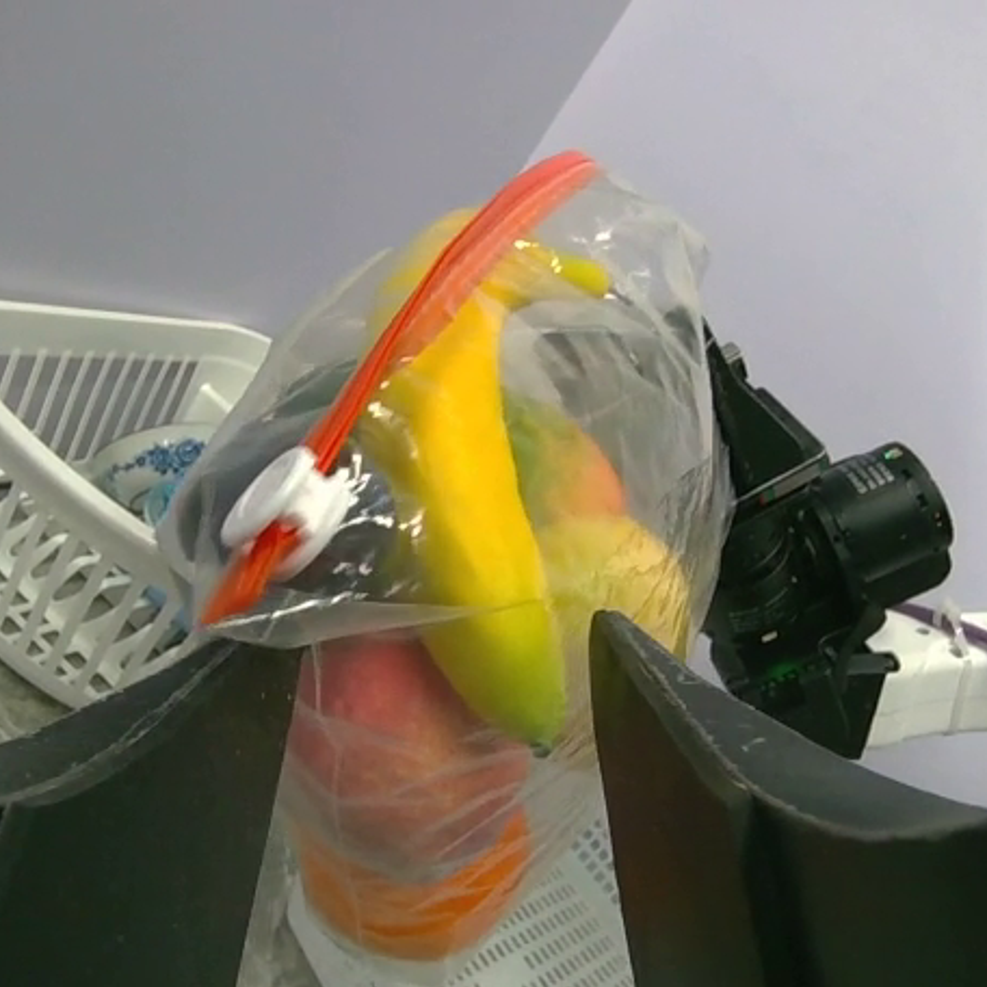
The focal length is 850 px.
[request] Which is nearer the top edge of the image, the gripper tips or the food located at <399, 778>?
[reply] The gripper tips.
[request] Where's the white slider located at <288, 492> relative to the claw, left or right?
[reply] Left.
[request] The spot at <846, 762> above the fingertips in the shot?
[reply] No.
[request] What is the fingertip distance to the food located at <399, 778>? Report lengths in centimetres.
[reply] 3.1cm.
